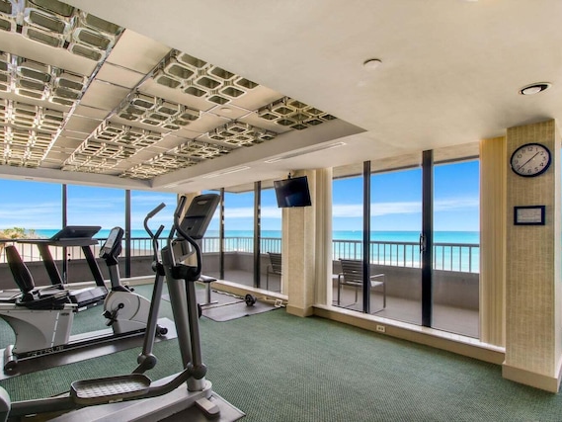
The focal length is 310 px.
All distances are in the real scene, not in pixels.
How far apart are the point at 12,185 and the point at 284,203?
16.0m

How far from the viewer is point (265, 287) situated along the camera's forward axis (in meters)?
7.68

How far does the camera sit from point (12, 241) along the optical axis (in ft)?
21.4

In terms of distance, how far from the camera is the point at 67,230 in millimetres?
4243

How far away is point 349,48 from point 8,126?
14.4ft

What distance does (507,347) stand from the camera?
293 cm

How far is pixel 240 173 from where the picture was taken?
582 centimetres

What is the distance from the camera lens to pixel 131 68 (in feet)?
8.33

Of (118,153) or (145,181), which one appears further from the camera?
(145,181)

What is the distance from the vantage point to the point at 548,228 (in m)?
2.69

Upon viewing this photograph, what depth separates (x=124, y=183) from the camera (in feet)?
24.5

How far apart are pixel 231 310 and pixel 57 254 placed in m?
5.86

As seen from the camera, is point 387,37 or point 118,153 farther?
point 118,153

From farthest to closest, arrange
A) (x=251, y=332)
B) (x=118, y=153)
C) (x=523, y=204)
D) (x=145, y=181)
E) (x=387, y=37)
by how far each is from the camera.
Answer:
(x=145, y=181) → (x=118, y=153) → (x=251, y=332) → (x=523, y=204) → (x=387, y=37)

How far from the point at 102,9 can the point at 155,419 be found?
2716 mm

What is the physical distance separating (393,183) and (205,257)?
26.2ft

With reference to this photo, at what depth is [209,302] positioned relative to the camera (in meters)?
5.81

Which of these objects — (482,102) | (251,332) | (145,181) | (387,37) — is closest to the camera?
(387,37)

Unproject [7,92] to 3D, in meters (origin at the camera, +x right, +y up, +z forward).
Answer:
(-2.57, 1.11, 2.95)

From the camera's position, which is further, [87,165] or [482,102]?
[87,165]

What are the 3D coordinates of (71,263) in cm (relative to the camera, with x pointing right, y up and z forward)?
(-532, -133, 793)

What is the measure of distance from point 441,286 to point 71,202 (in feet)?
28.2

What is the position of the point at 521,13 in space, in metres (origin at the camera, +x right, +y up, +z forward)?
(1.09, 0.90, 1.36)
